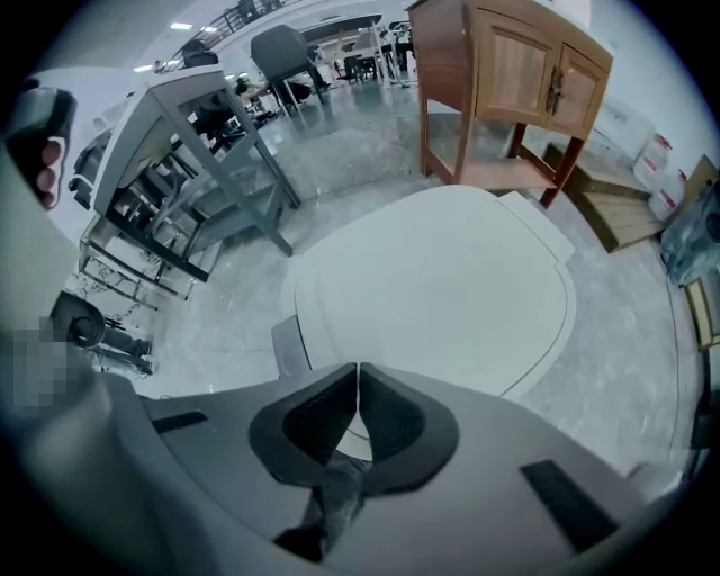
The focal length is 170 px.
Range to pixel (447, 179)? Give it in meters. ~0.543 meters
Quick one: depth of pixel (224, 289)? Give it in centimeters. ~77.4 centimeters
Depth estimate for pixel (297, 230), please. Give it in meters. ~0.810 meters
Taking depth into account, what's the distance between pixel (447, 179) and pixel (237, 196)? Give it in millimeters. ~736 millimeters
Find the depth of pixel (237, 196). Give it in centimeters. ~45.2 centimeters
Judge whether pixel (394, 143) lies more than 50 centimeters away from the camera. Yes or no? yes
